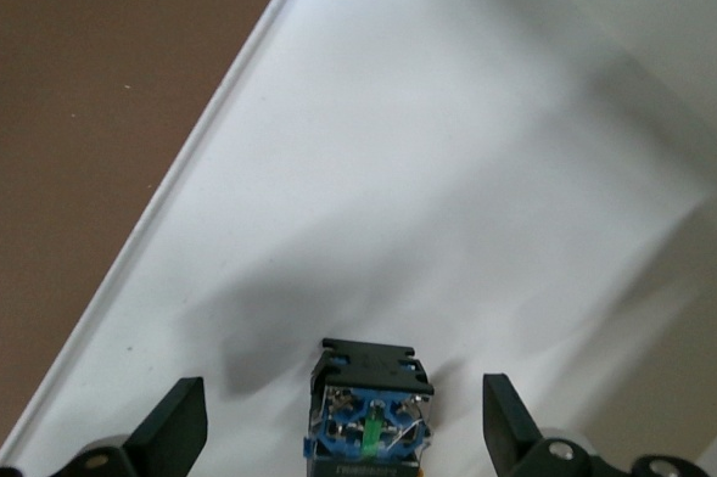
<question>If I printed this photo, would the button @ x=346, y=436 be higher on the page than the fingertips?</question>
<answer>no</answer>
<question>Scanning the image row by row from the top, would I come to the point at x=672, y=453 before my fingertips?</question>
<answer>no</answer>
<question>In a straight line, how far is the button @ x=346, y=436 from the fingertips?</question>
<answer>2.6 centimetres</answer>
